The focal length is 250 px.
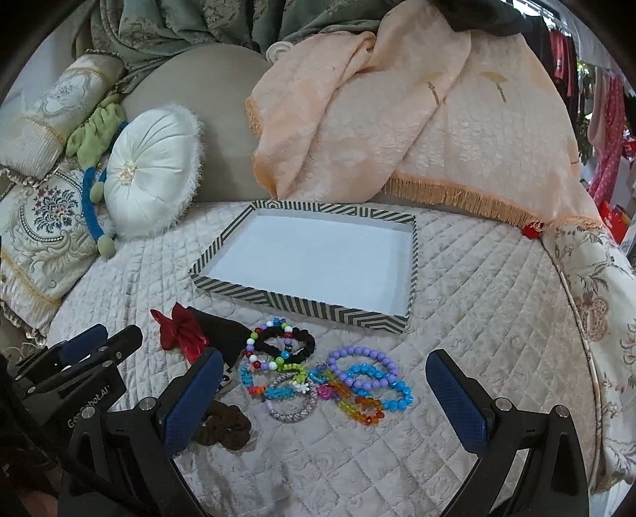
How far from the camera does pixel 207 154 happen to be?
1.816 ft

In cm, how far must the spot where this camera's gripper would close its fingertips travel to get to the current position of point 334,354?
14.7

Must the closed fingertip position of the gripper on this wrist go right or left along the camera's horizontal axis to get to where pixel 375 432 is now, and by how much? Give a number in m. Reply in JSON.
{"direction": "right", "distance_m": 0.053}

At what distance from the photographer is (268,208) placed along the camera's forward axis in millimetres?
492

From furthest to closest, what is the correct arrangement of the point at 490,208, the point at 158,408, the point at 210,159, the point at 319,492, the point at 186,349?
1. the point at 210,159
2. the point at 490,208
3. the point at 186,349
4. the point at 319,492
5. the point at 158,408

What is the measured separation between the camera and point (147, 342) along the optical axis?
11.79 inches

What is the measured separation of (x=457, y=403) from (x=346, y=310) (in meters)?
0.205

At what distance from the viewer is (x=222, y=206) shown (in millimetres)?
609

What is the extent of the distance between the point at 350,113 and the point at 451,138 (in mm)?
208

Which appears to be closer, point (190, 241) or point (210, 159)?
point (190, 241)

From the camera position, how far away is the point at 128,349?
0.131m

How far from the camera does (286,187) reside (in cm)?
53.0

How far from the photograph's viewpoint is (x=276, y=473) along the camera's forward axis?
0.594 ft

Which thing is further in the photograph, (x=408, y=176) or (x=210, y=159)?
(x=210, y=159)

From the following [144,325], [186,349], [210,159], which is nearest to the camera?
[186,349]

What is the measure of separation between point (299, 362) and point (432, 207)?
429 mm

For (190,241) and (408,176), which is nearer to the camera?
(408,176)

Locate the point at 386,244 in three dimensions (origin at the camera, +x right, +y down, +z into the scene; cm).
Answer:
(11.4, -6.4, 40.5)

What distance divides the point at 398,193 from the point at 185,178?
489 mm

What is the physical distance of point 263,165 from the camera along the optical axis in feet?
1.602

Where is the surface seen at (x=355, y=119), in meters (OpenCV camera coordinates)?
(0.072, -0.326, 0.412)

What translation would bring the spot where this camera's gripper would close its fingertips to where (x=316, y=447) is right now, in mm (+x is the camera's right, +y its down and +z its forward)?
(-5, 123, 69)

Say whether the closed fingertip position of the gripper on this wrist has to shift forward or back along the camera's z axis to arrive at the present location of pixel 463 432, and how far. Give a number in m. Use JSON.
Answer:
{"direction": "back", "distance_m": 0.063}

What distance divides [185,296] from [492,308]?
0.478 m

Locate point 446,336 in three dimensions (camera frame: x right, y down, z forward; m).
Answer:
(0.160, 0.068, 0.274)

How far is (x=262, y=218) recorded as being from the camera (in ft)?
1.634

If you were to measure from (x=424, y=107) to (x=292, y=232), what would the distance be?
35.9cm
